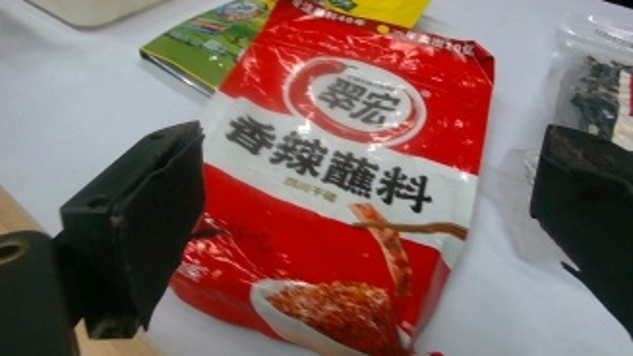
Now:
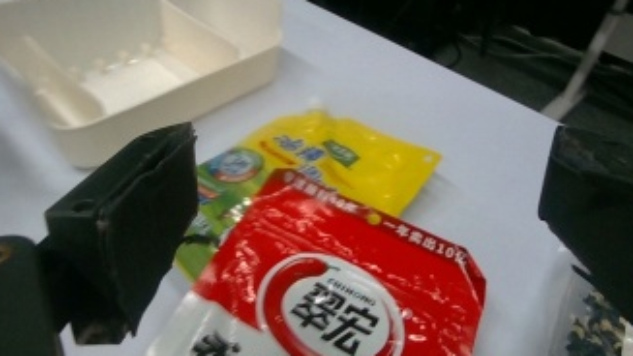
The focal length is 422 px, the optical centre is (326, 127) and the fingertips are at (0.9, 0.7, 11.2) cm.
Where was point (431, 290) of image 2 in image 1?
[445, 77]
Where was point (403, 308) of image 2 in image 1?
[421, 91]
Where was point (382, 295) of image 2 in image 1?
[400, 83]
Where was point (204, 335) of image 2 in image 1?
[238, 116]
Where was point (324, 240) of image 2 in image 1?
[338, 48]
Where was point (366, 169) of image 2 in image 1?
[366, 11]
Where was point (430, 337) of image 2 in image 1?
[449, 109]
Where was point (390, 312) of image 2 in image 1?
[409, 94]
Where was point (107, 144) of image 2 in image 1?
out of view
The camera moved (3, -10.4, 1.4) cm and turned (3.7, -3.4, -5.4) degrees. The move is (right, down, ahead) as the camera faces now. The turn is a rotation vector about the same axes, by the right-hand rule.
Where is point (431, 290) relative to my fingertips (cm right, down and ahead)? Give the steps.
In image 1: (445, 77)
Lens distortion: small
Without the rotation = (445, 77) rotated by (-3.7, 3.4, 5.4) degrees = (475, 116)
Disparity in y = 116 - 290 = -174 px
Pixels from centre = 116 - 127 = -11 px
Depth = (focal length * move down - pixels from centre * move ahead) / disparity = (422 * (-10.4) - (-11) * 1.4) / (-174) = (-4388.8 - (-15.4)) / (-174) = -4373.4 / (-174) = 25.1 cm
Right of the camera = (x - centre x) * depth / focal length = (431 - 326) * 25.1 / 422 = 6.2 cm
Down from the camera = (y - centre y) * depth / focal length = (290 - 127) * 25.1 / 422 = 9.7 cm
Offset = (right, down, depth) - fingertips = (6.2, 9.7, 25.1) - (0.9, 0.7, 11.2) = (5.3, 9.0, 13.9) cm
Is that point where the fingertips would close? no
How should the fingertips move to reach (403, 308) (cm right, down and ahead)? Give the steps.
In image 1: (421, 91)
Lens distortion: small
Without the rotation = (421, 91) rotated by (-3.7, 3.4, 5.4) degrees = (449, 128)
Disparity in y = 128 - 308 = -180 px
Pixels from centre = 128 - 127 = 1 px
Depth = (focal length * move down - pixels from centre * move ahead) / disparity = (422 * (-10.4) - 1 * 1.4) / (-180) = (-4388.8 - 1.4) / (-180) = -4390.2 / (-180) = 24.4 cm
Right of the camera = (x - centre x) * depth / focal length = (403 - 326) * 24.4 / 422 = 4.5 cm
Down from the camera = (y - centre y) * depth / focal length = (308 - 127) * 24.4 / 422 = 10.5 cm
Offset = (right, down, depth) - fingertips = (4.5, 10.5, 24.4) - (0.9, 0.7, 11.2) = (3.6, 9.8, 13.2) cm
Is that point where the fingertips would close? no
